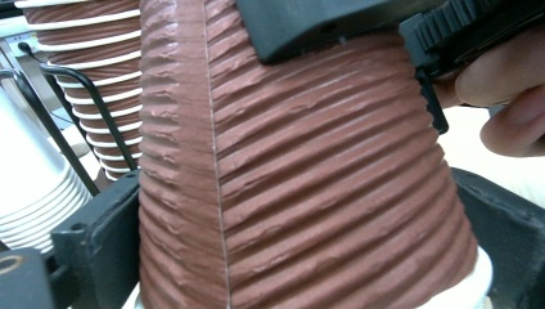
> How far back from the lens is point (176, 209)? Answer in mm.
I'd estimate 56mm.
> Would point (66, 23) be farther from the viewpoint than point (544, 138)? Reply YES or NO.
YES
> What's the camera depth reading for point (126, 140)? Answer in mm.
It's about 241mm away.
